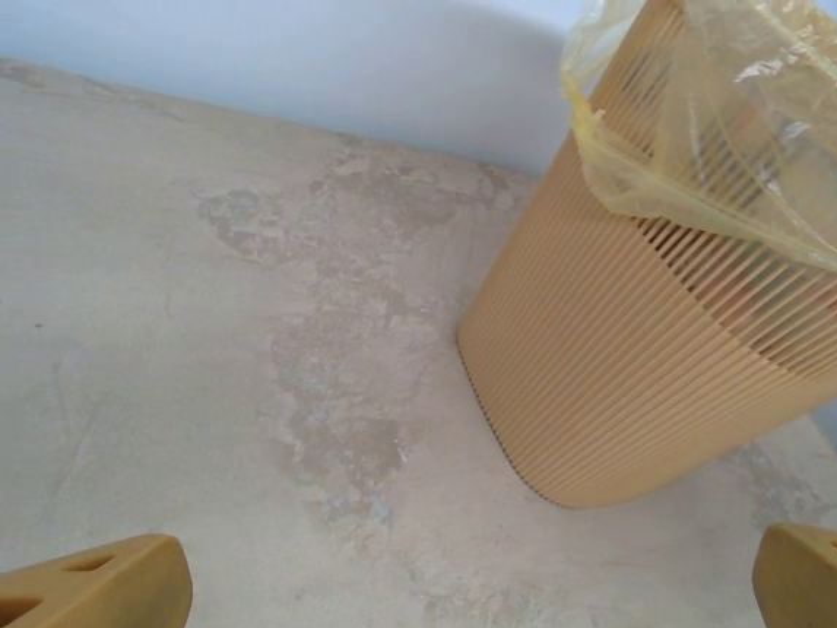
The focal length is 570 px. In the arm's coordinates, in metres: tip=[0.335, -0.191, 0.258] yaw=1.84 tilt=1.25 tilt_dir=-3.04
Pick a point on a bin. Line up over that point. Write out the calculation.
Bin: at (687, 336)
Where the gripper would land: below the image
Error right in the image ≈ 0.151 m
Error up in the image ≈ 0.164 m
Image right, in the arm's axes = (cos(yaw), sin(yaw)) = (cos(1.84), sin(1.84)) = (-0.266, 0.964)
Image up, in the arm's axes = (-sin(yaw), cos(yaw)) = (-0.964, -0.266)
Move = error right * image right + error up * image up = 0.151 * (-0.266, 0.964) + 0.164 * (-0.964, -0.266) = (-0.198, 0.102) m
Target = tip + move = (0.335, -0.191) + (-0.198, 0.102) = (0.137, -0.089) m
Distance to move = sqrt((-0.198)^2 + 0.102^2) = 0.223 m
Lined up already (within 0.02 m)? 0.223 >= 0.02, so no
